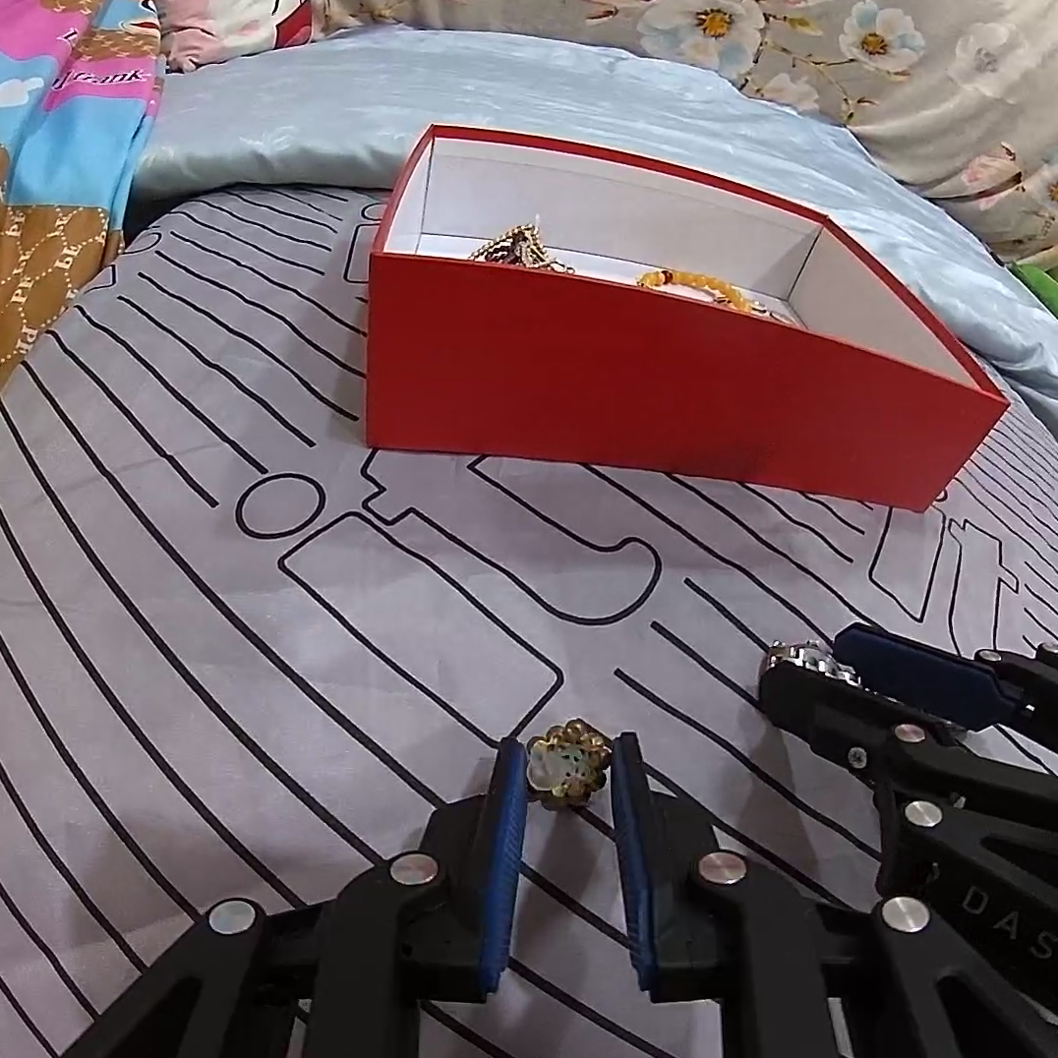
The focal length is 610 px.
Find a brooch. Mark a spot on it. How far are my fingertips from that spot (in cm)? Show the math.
Where the fingertips would meet: pixel (564, 753), depth: about 13.1 cm
Brooch: pixel (566, 772), depth: about 12.7 cm
Ahead = object depth - fingertip depth = 12.7 - 13.1 = -0.4 cm
Right of the fingertips: about 0.1 cm
Down from the fingertips: about 0.3 cm
Total distance = sqrt(ahead^2 + right^2 + down^2) = sqrt((-0.4)^2 + 0.1^2 + 0.3^2) = 0.5 cm
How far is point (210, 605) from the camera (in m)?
0.135
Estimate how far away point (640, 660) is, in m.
0.158
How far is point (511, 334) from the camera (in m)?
0.150
